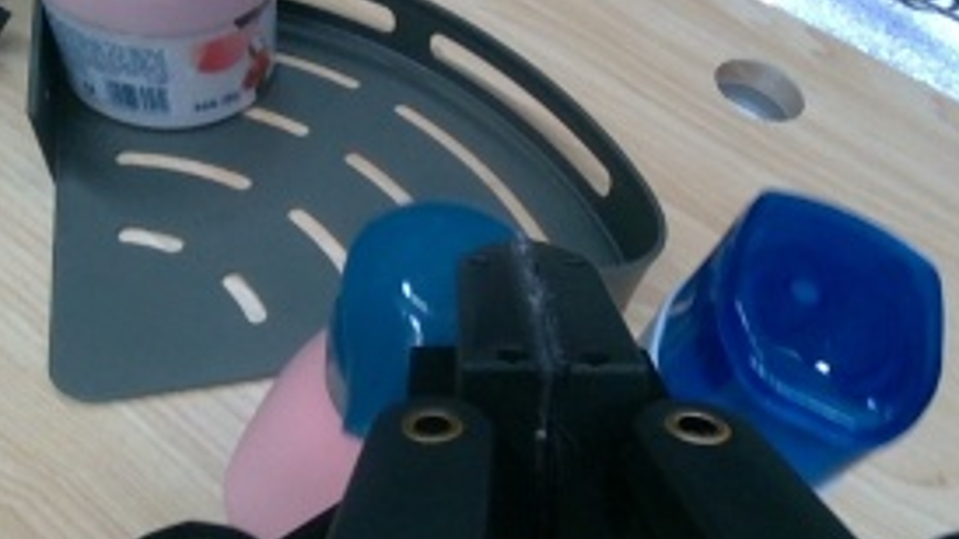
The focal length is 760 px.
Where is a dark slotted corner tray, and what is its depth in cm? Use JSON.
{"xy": [215, 211], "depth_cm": 30.5}
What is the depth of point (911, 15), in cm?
166.8
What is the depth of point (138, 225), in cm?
29.6
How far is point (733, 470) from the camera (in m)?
0.067
